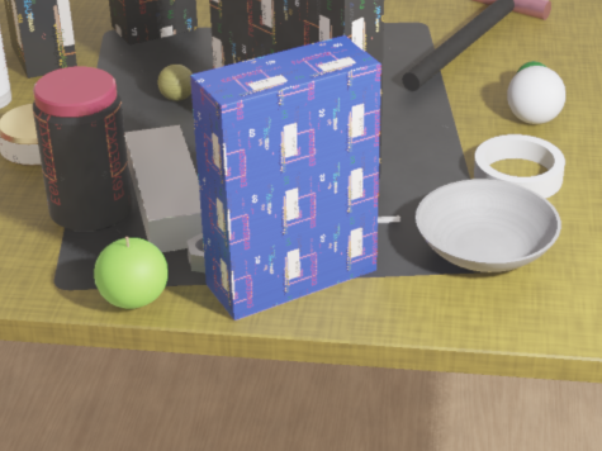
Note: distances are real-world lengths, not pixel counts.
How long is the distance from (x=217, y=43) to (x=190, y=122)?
0.399ft

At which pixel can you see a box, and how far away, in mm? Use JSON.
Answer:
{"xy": [288, 172], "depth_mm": 1091}

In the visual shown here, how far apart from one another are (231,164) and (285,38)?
257 millimetres

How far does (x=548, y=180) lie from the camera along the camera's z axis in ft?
4.24

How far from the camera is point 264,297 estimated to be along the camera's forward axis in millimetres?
1154

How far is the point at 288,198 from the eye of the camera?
1106 millimetres

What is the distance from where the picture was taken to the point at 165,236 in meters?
1.23

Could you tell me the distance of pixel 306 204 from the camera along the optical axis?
1.12 metres

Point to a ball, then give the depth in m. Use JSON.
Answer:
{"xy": [175, 82], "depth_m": 1.456}

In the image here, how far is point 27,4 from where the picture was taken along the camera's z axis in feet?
4.86

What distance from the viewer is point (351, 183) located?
3.718 ft

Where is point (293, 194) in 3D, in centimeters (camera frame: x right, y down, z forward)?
(-0.7, -2.8, 110.6)

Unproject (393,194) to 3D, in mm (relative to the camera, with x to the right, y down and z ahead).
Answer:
(98, -33, 1316)

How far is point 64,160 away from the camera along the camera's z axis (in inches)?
47.86

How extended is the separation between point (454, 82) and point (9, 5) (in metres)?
0.55

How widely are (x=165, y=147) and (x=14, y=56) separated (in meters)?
0.36
